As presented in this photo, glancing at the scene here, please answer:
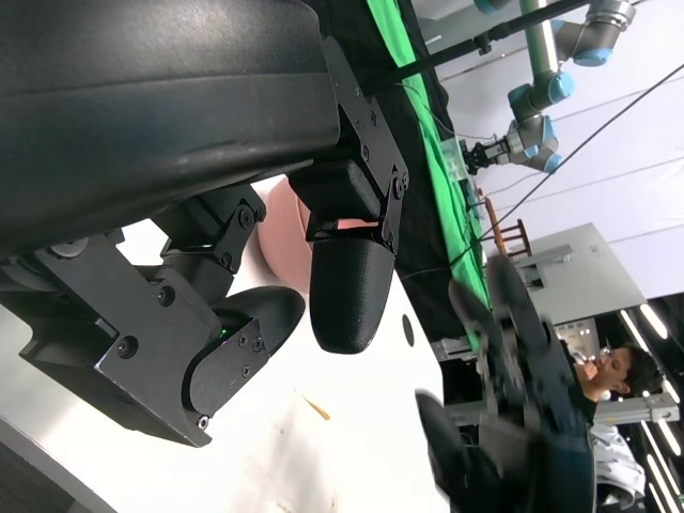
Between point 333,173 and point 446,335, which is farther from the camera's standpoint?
point 446,335

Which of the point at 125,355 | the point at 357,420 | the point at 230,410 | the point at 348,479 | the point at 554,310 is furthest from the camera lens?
the point at 554,310

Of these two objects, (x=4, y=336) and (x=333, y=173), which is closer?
(x=333, y=173)

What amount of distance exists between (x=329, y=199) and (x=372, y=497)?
388mm

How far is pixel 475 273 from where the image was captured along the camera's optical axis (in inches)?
48.83

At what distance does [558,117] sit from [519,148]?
2.983 feet

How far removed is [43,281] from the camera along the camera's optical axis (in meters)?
0.071

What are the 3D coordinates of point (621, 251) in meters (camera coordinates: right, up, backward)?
(1.595, 0.028, -2.450)

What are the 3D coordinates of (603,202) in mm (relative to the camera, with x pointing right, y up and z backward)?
(1397, 295, -2299)

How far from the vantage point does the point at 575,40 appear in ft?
5.380

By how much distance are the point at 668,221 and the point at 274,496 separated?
274.7cm

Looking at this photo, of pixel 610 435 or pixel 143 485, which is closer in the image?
pixel 143 485

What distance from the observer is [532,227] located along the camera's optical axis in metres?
2.419

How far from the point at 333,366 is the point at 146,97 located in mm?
394

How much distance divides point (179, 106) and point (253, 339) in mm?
72

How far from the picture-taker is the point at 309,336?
40.2 cm

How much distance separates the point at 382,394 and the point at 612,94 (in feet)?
7.078

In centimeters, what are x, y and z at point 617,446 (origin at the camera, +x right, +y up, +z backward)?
(149.9, -105.8, -233.3)

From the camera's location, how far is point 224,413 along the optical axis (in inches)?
10.48

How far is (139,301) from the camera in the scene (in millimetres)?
83

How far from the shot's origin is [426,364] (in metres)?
0.808

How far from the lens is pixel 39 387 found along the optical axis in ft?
0.564

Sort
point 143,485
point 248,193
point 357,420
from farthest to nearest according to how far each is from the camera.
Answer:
point 357,420 → point 143,485 → point 248,193
